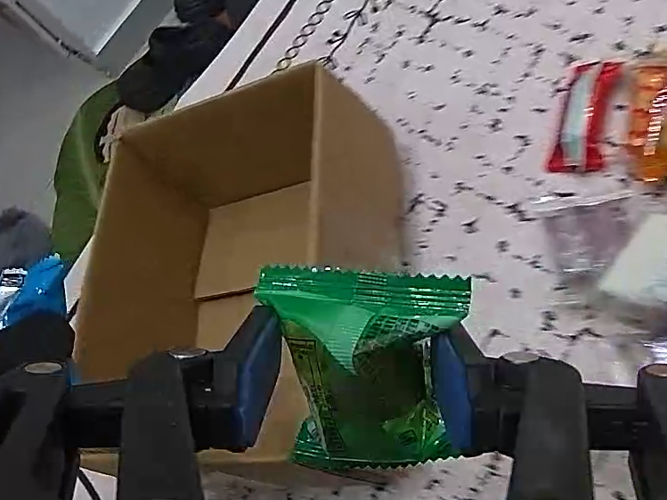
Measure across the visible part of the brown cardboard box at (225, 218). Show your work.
True span ≈ 18.8 cm
Endpoints: (87, 270), (397, 155)
Span in the image = √((397 − 87)² + (270 − 155)²) = 331 px
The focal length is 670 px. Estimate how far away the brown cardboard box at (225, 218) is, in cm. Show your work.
Depth = focal length × true span ÷ span in the image = 670 × 18.8 ÷ 331 = 38.1 cm
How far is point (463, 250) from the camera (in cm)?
35.7
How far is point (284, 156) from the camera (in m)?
0.404
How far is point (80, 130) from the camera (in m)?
1.370
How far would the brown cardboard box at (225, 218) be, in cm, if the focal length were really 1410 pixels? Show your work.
Depth = focal length × true span ÷ span in the image = 1410 × 18.8 ÷ 331 = 80.1 cm
